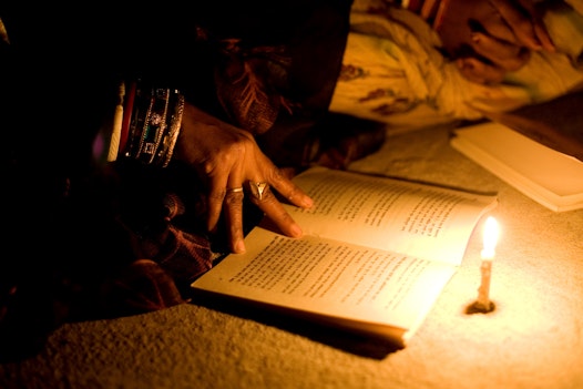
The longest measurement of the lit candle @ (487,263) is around 6.7 cm.
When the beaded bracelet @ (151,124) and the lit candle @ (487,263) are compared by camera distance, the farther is the beaded bracelet.
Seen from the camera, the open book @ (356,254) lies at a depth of 68.6 cm.
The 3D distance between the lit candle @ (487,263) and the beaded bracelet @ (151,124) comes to 29.5 cm.
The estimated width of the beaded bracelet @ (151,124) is 6.4 cm.
